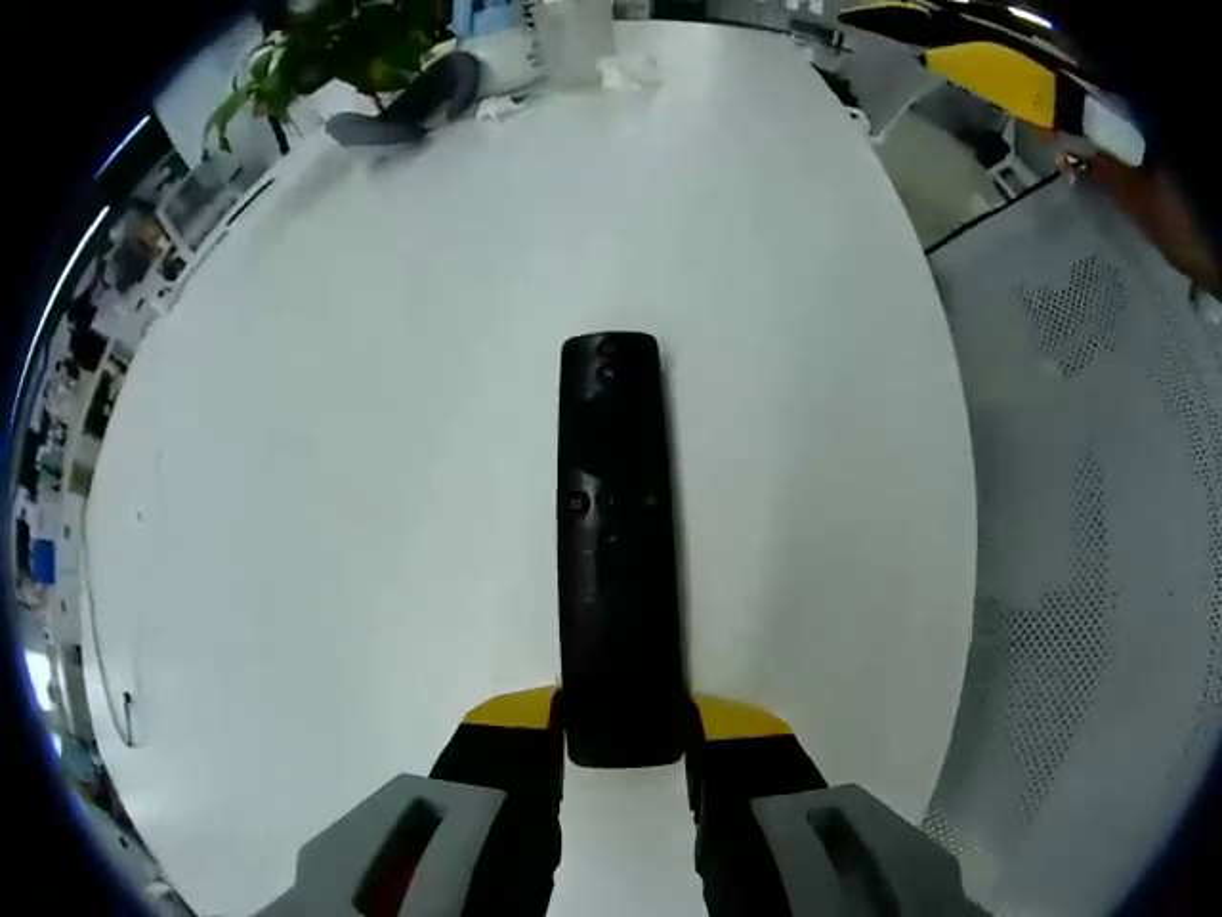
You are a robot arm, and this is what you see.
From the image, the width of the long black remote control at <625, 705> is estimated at 3.4 cm.
